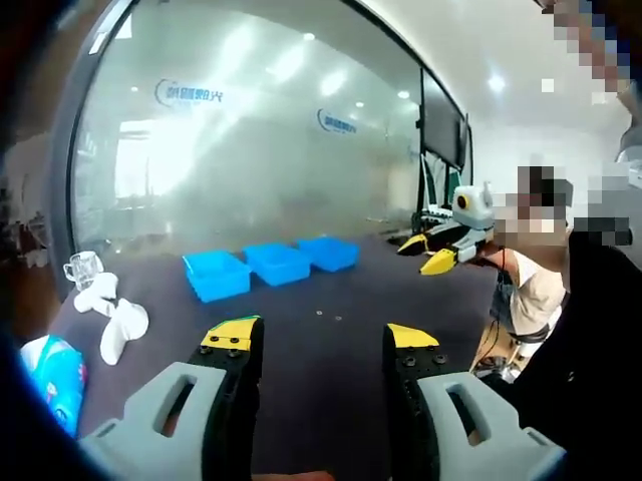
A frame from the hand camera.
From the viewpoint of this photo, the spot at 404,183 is 1.362 meters away.
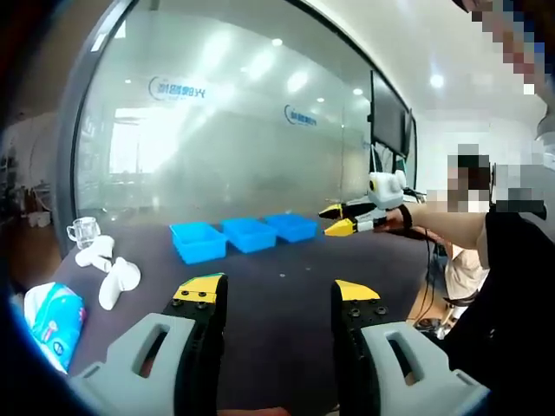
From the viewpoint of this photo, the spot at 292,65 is 0.822 meters away.
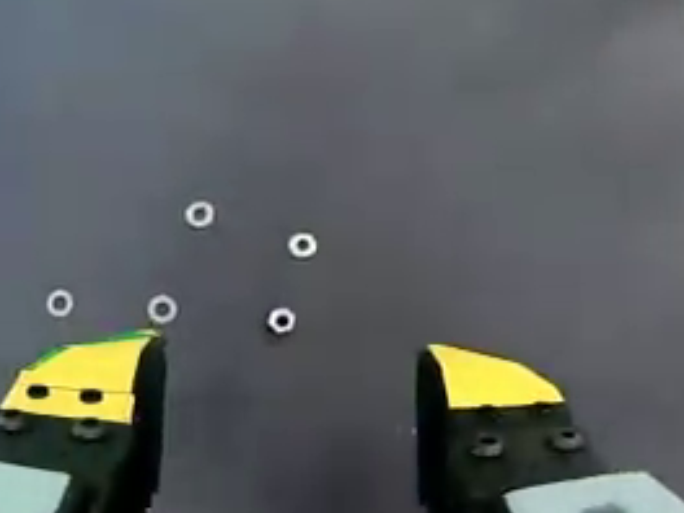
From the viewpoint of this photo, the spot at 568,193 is 0.208 meters away.
